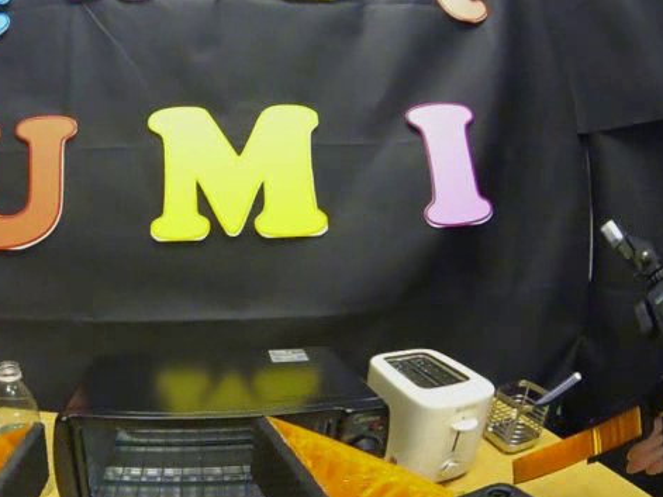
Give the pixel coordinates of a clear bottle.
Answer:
[14,397]

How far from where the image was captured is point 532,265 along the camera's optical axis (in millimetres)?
938

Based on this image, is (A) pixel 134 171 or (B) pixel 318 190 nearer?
(A) pixel 134 171

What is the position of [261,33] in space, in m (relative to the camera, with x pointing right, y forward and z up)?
(-0.112, 0.840, 0.507)

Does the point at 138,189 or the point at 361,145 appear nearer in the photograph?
the point at 138,189

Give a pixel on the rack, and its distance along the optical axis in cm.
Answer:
(182, 479), 45.0 cm

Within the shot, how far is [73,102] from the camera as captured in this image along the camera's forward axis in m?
0.709

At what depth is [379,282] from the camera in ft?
2.868

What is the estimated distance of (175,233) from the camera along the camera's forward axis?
777 mm

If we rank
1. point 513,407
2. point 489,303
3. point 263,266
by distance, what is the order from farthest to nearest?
point 489,303 → point 263,266 → point 513,407

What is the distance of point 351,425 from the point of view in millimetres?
405

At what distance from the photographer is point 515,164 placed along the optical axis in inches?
37.36

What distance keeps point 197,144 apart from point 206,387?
1.786 ft

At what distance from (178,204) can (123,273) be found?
0.176 meters

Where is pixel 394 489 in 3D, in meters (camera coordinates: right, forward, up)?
(0.023, 0.103, -0.069)

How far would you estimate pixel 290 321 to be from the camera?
0.823m

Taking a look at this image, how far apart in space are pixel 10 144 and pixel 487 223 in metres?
0.986

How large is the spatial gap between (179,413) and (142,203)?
0.515m

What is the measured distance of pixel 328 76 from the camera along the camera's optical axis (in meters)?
0.891

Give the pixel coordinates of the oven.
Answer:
[217,430]
